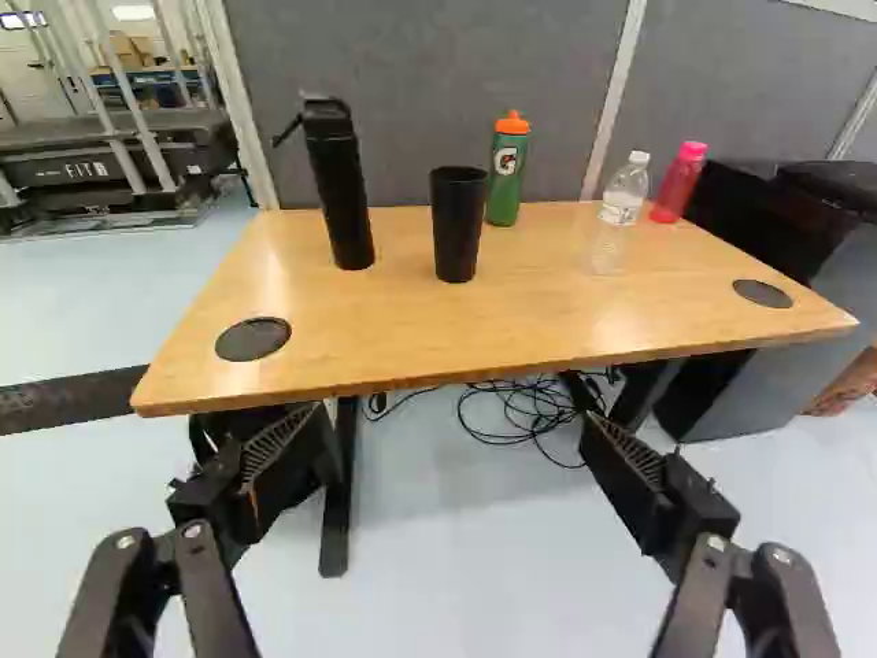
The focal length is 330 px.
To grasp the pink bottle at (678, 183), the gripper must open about 73mm.
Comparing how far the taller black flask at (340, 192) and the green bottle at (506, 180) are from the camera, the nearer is the taller black flask.
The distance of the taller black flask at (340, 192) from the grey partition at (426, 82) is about 424mm.
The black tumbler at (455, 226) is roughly 75mm across.
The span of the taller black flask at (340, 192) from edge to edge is 69mm.
